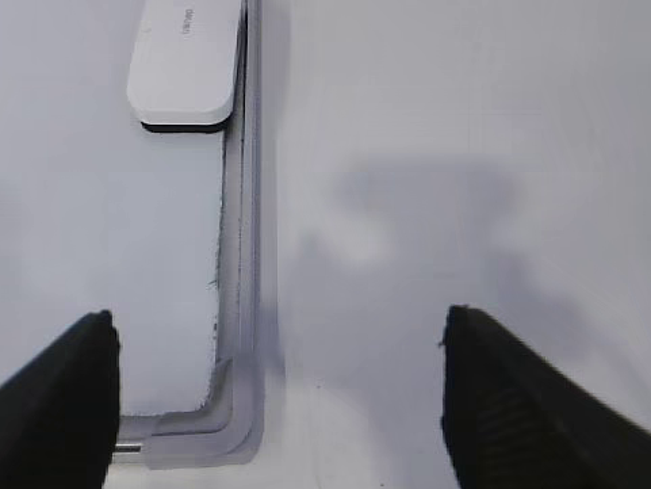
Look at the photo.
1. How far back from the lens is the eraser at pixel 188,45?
Maybe 40.1 centimeters.
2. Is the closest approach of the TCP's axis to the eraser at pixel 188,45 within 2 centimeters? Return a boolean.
False
